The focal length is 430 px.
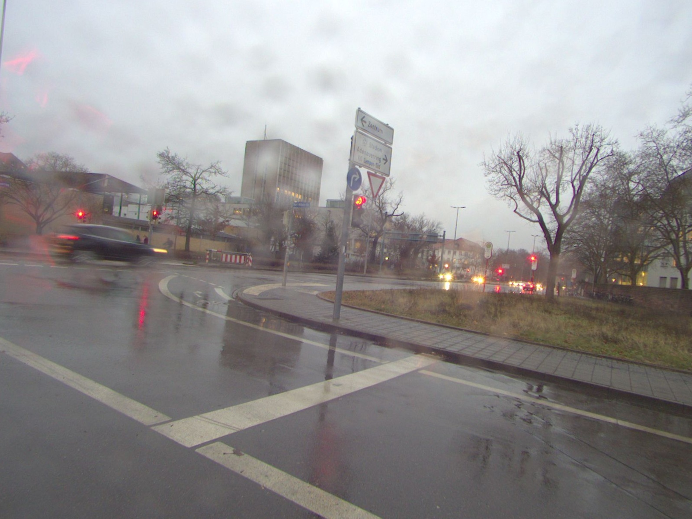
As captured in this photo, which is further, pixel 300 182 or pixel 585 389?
pixel 300 182

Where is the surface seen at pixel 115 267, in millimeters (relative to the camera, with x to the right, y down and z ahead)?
(-9952, 361, 18700)

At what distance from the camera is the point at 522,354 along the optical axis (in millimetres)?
8988

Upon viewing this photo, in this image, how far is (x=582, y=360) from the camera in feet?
29.5

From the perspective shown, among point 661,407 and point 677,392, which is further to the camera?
point 677,392

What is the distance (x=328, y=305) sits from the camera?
13.8 metres

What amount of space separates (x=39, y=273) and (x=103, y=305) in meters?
5.92

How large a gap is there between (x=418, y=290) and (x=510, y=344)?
1136 cm

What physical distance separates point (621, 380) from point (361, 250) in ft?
199

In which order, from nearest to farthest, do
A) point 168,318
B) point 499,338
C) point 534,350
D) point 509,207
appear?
point 168,318 → point 534,350 → point 499,338 → point 509,207

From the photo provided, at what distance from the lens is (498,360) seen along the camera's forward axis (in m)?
8.15

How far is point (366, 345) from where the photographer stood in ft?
29.1

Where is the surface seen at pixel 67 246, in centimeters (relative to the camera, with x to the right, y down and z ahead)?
(-1151, -50, 1795)

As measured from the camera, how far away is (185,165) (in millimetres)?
52535

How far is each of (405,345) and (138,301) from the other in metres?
6.65

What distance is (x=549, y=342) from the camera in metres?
10.3

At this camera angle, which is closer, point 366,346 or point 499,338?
point 366,346

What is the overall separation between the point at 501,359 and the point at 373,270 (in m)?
63.2

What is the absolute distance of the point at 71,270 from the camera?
590 inches

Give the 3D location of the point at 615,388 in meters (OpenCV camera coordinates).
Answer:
(4.51, 2.08, 7.00)

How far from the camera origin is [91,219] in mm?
48196

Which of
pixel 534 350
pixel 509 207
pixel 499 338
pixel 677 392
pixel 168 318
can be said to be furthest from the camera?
pixel 509 207

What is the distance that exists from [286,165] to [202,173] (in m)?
48.9
